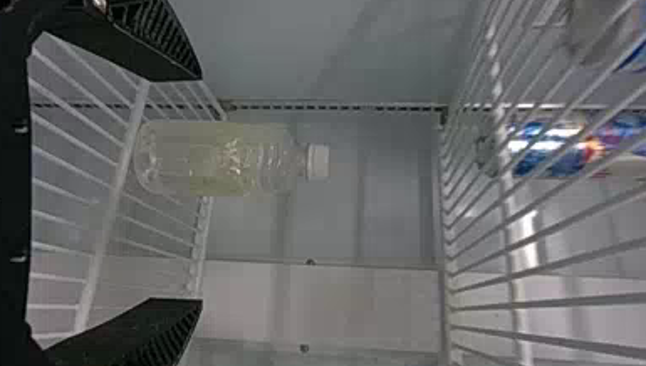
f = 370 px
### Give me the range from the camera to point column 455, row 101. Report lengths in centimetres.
39.1 centimetres

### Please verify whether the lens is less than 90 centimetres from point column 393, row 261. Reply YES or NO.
YES

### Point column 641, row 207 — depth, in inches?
16.2 inches

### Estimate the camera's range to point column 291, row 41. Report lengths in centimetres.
35.1 centimetres

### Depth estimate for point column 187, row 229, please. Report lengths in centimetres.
43.8 centimetres

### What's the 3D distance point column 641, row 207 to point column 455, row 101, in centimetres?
26.0 centimetres

